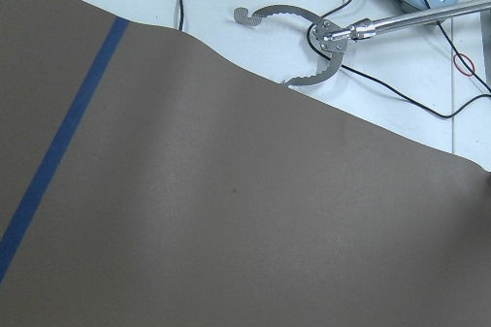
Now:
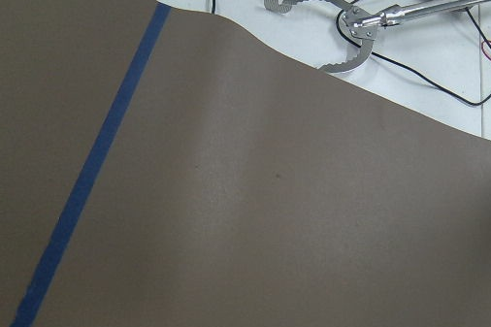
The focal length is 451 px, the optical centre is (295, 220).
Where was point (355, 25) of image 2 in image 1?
[325, 39]
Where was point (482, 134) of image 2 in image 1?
[452, 147]
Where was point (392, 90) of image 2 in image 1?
[362, 103]
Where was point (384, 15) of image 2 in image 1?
[354, 28]
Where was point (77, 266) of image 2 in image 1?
[20, 284]
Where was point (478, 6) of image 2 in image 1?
[451, 20]
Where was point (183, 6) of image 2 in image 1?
[147, 19]
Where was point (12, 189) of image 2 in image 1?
out of view
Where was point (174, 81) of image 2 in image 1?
[129, 95]
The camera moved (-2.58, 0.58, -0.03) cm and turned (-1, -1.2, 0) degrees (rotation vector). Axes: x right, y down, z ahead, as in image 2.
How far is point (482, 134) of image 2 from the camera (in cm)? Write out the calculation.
Same point in image 1: (452, 147)
Lens distortion: small
Corrected for the turn = (452, 147) rotated by (1, 1.2, 0) degrees = (463, 138)
Parallax in x = 463 - 482 = -19 px
Pixels from centre = 463 - 295 = 168 px
Depth = (focal length · move right - pixels from centre · move ahead) / parallax = (451 · (-2.58) - 168 · (-0.03)) / (-19) = (-1163.58 - (-5.04)) / (-19) = -1158.54 / (-19) = 61.0 cm
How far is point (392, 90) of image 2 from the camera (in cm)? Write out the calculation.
Same point in image 1: (362, 103)
Lens distortion: small
Corrected for the turn = (362, 103) rotated by (1, 1.2, 0) degrees = (372, 94)
Parallax in x = 372 - 392 = -20 px
Pixels from centre = 372 - 295 = 77 px
Depth = (focal length · move right - pixels from centre · move ahead) / parallax = (451 · (-2.58) - 77 · (-0.03)) / (-20) = (-1163.58 - (-2.31)) / (-20) = -1161.27 / (-20) = 58.1 cm
